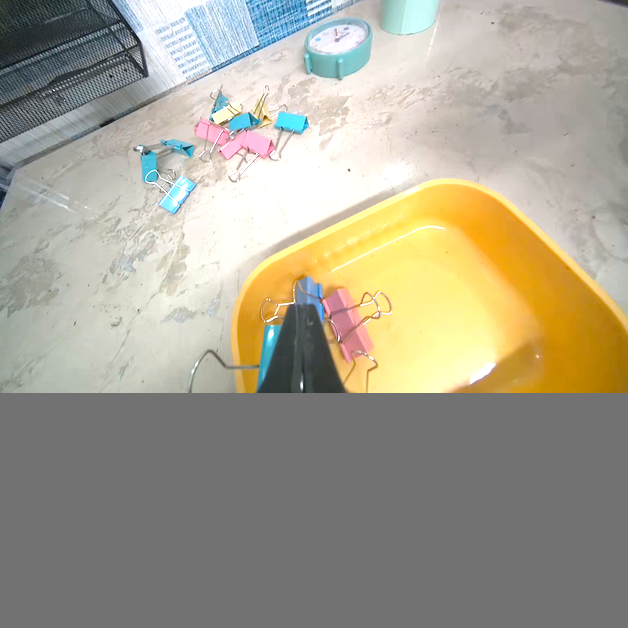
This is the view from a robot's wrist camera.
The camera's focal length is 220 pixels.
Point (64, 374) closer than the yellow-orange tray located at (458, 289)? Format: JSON {"estimate": false}
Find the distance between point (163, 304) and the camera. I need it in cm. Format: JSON {"estimate_cm": 25.5}
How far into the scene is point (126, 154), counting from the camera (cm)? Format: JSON {"estimate_cm": 41.1}
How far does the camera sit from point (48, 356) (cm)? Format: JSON {"estimate_cm": 25.1}
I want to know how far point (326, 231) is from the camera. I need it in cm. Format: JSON {"estimate_cm": 19.5}
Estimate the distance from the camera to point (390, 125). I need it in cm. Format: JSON {"estimate_cm": 32.3}
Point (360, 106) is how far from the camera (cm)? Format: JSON {"estimate_cm": 35.4}
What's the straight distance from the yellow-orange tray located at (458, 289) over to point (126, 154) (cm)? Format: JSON {"estimate_cm": 54.0}
